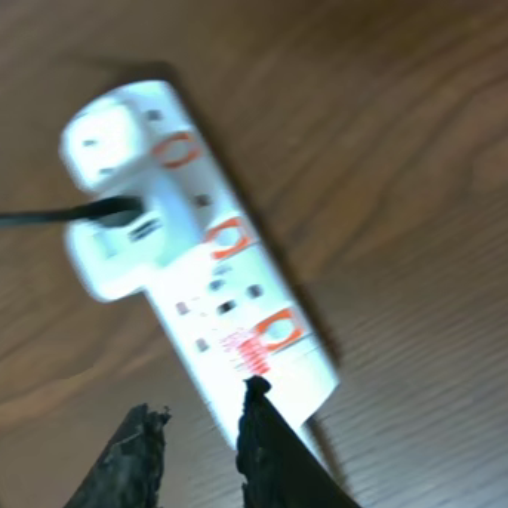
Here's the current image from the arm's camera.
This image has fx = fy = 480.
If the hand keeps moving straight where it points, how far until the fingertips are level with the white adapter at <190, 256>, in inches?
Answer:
6.3
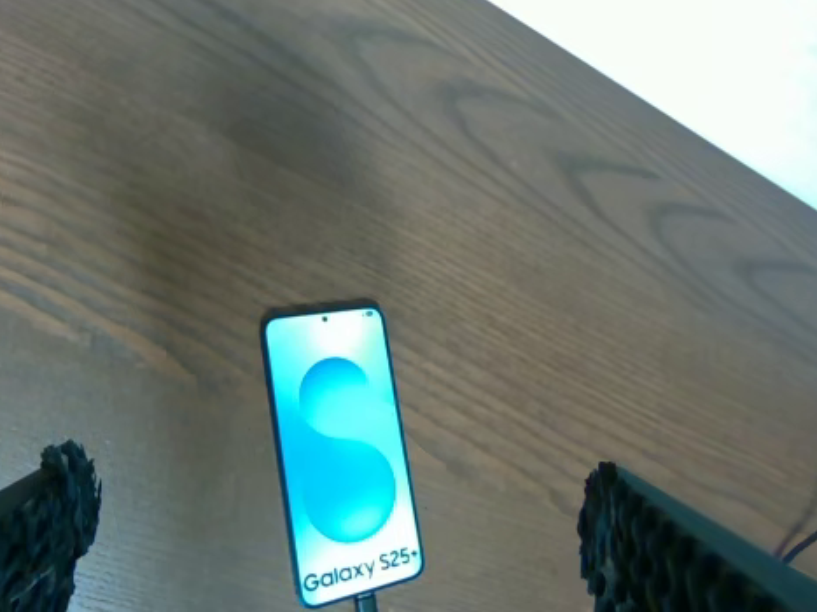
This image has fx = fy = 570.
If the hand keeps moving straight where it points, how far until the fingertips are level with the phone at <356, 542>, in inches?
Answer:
5.9
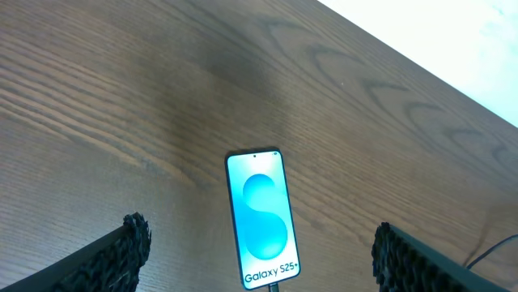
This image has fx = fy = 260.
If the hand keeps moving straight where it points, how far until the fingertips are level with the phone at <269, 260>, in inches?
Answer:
5.8
